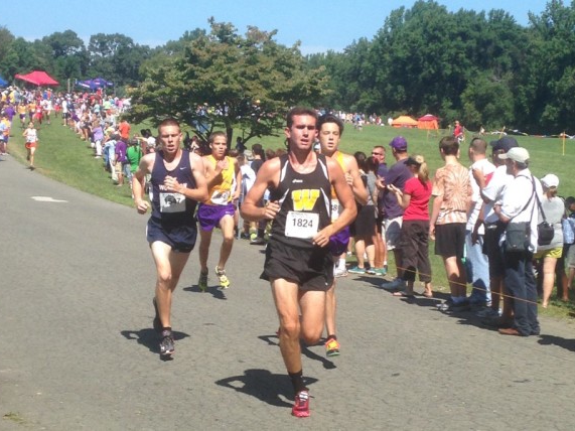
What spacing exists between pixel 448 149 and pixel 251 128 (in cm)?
2299

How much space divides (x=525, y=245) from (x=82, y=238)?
9.84m

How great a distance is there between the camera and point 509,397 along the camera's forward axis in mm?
7441

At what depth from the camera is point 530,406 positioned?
720 centimetres

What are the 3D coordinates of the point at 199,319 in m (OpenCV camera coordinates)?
(-0.93, 1.11, 10.32)

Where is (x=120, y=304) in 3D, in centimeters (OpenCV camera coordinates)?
(-192, 102, 1115)

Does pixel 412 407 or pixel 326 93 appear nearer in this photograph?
pixel 412 407

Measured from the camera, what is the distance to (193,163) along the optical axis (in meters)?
8.97

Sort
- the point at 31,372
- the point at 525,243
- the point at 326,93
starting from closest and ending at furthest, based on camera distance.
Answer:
the point at 31,372 → the point at 525,243 → the point at 326,93

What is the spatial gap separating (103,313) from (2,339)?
5.07 feet

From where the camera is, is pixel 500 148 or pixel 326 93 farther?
pixel 326 93

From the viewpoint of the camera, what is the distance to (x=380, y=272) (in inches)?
585

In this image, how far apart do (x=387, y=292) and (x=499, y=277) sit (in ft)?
8.91

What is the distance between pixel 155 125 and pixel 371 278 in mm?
21165

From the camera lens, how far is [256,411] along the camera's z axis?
22.5 feet

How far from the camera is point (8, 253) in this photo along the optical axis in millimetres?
15247

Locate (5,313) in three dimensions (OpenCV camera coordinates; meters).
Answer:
(-3.06, 1.06, 10.52)

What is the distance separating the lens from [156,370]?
26.4 feet

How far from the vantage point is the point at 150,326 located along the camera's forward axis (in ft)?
32.6

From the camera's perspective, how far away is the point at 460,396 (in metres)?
7.41

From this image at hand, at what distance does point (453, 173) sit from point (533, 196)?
1728mm

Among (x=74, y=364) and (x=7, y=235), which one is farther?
(x=7, y=235)

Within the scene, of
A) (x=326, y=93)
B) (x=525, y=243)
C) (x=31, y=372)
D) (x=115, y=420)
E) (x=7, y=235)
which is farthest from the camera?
(x=326, y=93)
